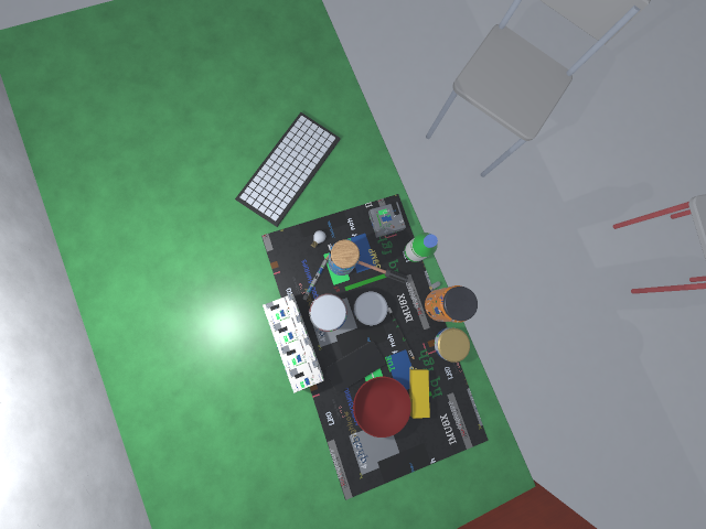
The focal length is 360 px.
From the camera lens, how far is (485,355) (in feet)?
6.23

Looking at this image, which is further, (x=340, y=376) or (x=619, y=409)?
(x=619, y=409)

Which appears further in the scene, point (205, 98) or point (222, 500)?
point (205, 98)

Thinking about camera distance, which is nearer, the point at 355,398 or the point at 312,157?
the point at 355,398

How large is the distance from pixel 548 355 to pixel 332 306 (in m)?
1.63

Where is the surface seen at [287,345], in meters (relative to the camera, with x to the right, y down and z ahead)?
(-0.152, 0.188, 0.831)

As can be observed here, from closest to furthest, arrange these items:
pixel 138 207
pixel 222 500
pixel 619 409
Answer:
pixel 222 500
pixel 138 207
pixel 619 409

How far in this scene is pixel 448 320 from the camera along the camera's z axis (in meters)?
0.83

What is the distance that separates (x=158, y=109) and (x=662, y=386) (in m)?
2.67

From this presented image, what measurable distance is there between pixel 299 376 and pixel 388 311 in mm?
277

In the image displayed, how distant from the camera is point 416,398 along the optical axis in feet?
2.92

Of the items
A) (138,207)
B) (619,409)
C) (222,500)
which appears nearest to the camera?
(222,500)

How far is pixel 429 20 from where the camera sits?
84.67 inches

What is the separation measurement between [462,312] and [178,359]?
0.69m

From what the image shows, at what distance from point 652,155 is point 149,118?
8.713 feet

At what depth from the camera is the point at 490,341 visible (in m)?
1.91

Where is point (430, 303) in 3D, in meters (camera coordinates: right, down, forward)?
(0.194, 0.098, 0.893)

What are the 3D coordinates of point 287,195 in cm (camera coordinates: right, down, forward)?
(-17.2, -18.1, 94.2)

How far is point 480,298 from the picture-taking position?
193.9cm

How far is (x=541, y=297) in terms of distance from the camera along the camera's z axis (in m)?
1.97

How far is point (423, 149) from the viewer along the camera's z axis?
2.03 metres

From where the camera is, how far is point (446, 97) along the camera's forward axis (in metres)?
2.09

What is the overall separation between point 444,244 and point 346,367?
123.8 cm
